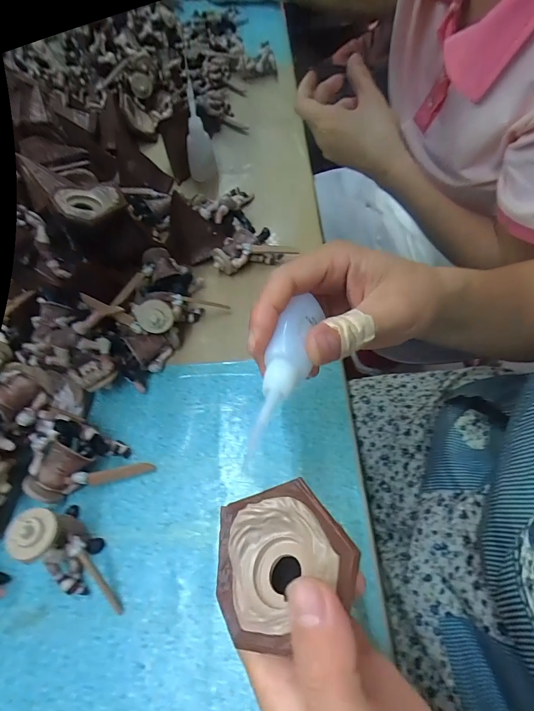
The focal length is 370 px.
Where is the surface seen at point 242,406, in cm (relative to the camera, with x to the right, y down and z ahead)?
(-2.0, 4.1, 29.8)

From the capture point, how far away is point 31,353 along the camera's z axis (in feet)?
0.870

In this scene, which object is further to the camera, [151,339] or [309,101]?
[309,101]

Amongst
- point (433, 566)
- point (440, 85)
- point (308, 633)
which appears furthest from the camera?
point (440, 85)

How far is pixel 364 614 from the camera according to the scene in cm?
22.5

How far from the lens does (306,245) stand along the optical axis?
0.549 m

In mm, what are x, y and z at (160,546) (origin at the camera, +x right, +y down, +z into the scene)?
(-72, 130, 252)

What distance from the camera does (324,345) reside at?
0.186 m

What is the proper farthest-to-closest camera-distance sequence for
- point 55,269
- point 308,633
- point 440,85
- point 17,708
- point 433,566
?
point 440,85
point 433,566
point 55,269
point 17,708
point 308,633

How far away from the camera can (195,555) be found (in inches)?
9.76

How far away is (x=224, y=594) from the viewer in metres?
0.169

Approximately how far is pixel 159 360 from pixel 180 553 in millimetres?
147

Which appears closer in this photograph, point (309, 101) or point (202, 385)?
point (202, 385)

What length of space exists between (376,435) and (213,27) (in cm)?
72.3

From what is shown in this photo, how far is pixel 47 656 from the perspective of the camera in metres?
0.225

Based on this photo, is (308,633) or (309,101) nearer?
(308,633)

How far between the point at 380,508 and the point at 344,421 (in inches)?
7.77

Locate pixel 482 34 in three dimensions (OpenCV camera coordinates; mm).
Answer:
(169, -253, 292)

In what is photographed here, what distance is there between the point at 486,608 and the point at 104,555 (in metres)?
0.294

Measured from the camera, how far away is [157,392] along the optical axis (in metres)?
0.310

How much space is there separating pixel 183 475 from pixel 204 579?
7.0 centimetres

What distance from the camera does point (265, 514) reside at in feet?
0.557

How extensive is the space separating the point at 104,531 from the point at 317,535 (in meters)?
0.173
